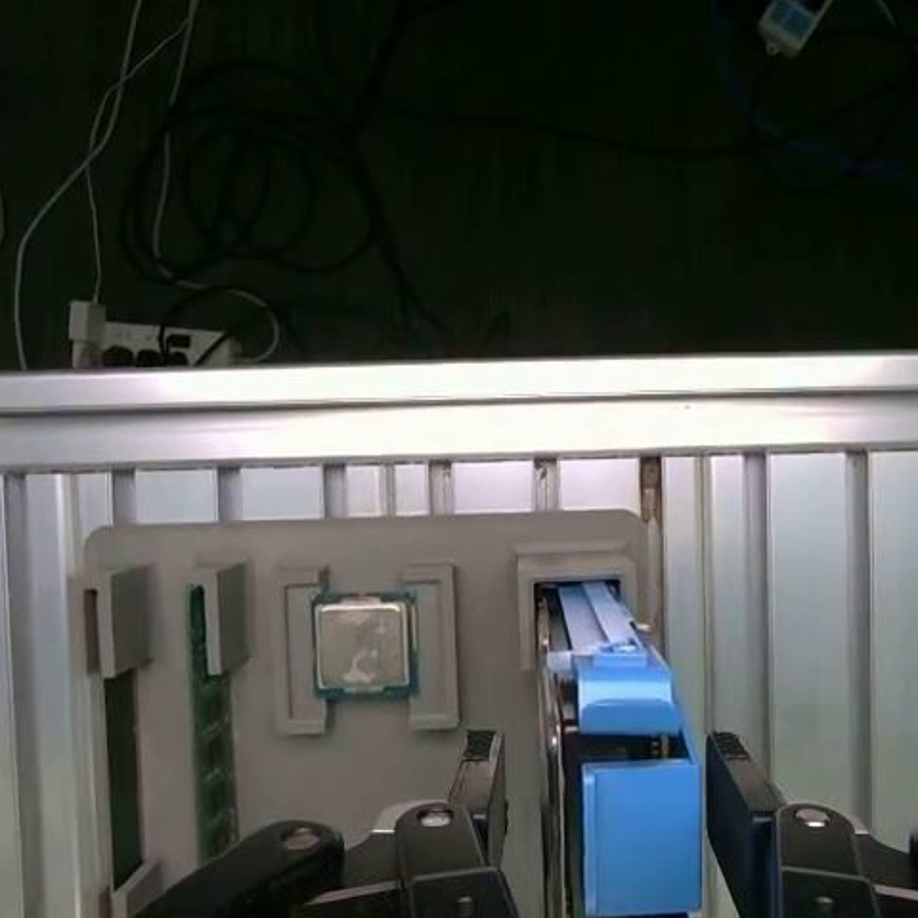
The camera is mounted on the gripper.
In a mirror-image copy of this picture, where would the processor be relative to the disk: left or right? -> right
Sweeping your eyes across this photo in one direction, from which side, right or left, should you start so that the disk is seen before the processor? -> right
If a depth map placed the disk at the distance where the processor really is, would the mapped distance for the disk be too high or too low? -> too high
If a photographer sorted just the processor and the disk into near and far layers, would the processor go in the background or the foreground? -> the background
